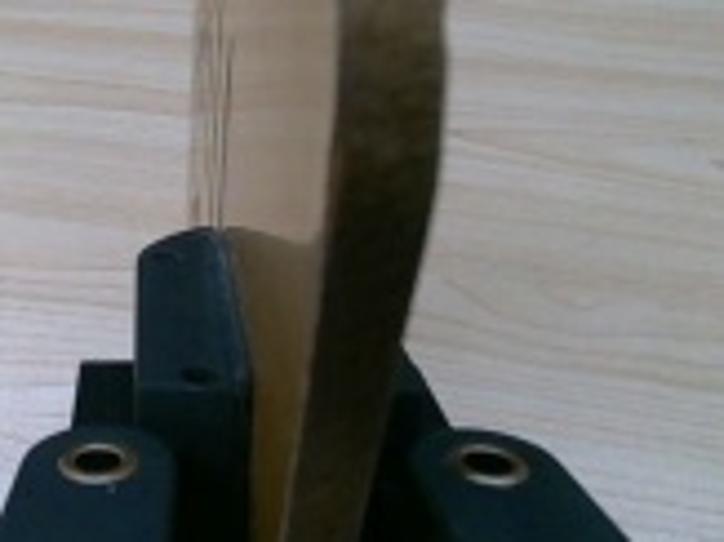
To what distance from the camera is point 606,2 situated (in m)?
0.362

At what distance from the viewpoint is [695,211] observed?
293 mm

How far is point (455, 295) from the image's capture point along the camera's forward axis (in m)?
0.268

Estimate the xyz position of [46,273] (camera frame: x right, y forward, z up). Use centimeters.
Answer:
(-9.0, 26.6, -0.1)

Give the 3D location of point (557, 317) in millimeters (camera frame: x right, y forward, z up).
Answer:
(49, 265, -12)

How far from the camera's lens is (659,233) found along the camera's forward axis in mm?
287

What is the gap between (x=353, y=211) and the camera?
49 millimetres

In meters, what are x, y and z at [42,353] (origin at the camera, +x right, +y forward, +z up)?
(-0.085, 0.248, -0.022)

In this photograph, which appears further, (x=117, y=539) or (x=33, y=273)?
(x=33, y=273)

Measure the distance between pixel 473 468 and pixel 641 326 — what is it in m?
0.193

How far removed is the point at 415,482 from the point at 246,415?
0.016m

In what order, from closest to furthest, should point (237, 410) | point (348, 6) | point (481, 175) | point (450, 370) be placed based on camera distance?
point (348, 6)
point (237, 410)
point (450, 370)
point (481, 175)

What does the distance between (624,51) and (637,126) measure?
3.8cm

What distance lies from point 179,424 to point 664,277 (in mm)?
214

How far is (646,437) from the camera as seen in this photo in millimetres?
242

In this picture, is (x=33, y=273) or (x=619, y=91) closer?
(x=33, y=273)

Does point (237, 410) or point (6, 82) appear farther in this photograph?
point (6, 82)

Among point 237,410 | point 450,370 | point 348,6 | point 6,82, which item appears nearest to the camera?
point 348,6

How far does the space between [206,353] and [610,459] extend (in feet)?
0.550

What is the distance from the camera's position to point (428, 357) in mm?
254

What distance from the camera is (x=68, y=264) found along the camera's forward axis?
26.9 centimetres

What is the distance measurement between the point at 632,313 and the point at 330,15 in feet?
0.758

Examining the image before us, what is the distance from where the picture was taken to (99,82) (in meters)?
0.327
